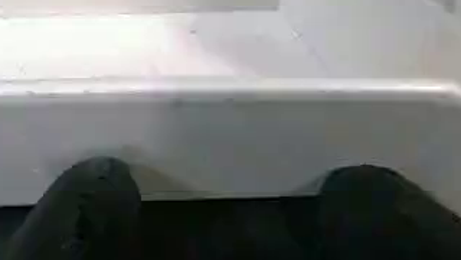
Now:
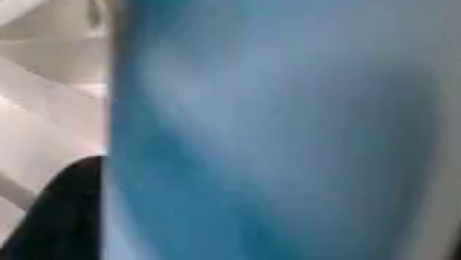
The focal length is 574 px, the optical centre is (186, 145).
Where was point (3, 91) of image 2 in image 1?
out of view
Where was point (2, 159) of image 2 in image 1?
out of view
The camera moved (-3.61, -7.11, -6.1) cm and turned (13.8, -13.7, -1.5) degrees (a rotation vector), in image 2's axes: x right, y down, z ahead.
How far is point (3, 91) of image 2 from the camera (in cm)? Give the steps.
Same point in image 1: out of view, so can't triangulate
Estimated depth ≈ 33.9 cm
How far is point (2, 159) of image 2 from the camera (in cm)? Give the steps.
Same point in image 1: out of view, so can't triangulate
Estimated depth ≈ 30.8 cm
